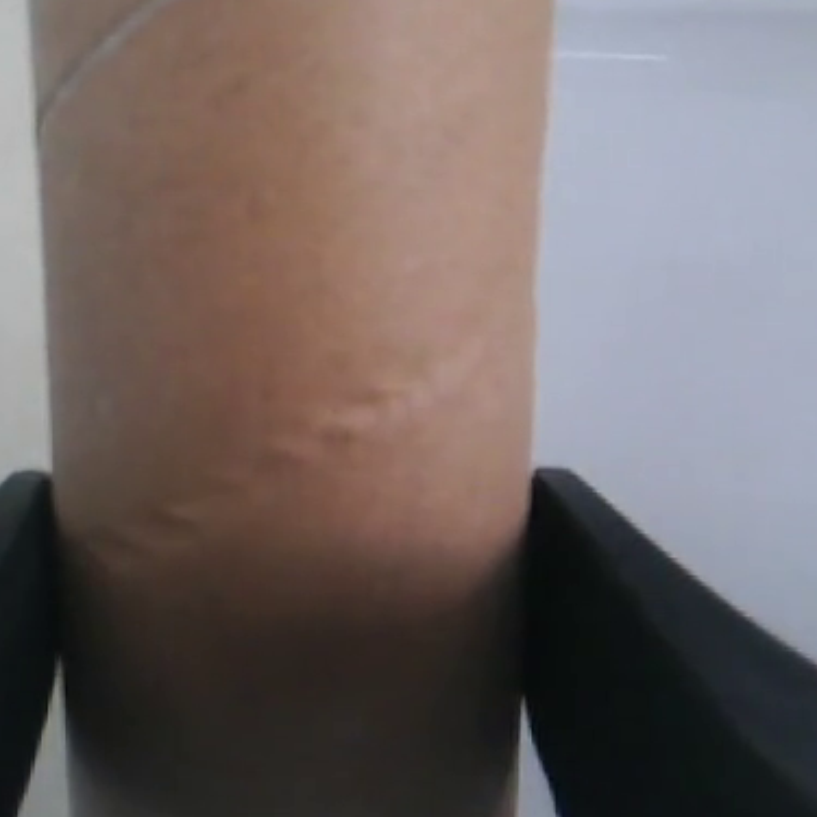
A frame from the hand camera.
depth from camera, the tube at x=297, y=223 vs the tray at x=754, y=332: closer
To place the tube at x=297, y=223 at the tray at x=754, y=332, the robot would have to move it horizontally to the right in the image.
